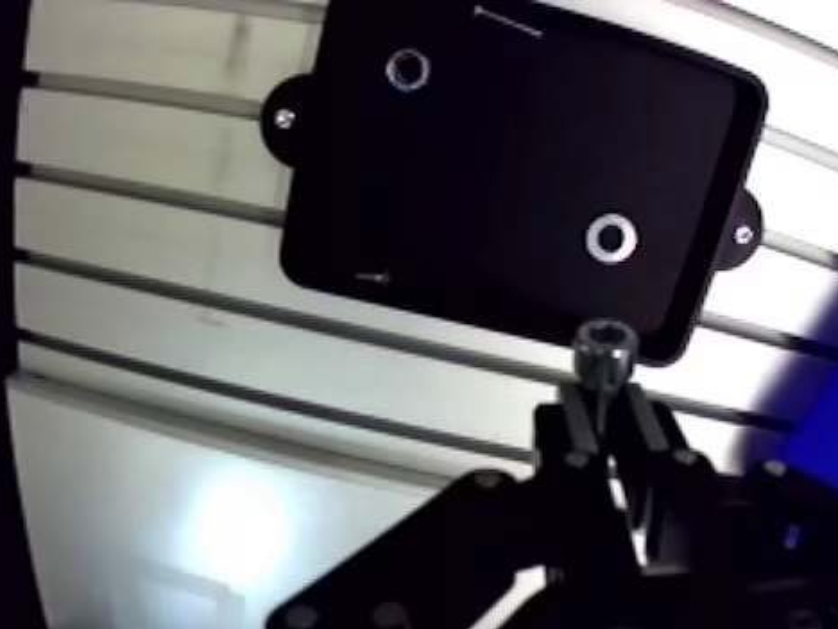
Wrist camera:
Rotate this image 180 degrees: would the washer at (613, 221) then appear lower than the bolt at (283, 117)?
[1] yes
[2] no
[2]
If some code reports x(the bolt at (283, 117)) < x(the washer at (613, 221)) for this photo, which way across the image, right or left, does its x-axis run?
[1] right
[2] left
[1]
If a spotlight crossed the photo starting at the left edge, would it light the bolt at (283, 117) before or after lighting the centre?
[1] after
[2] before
[2]
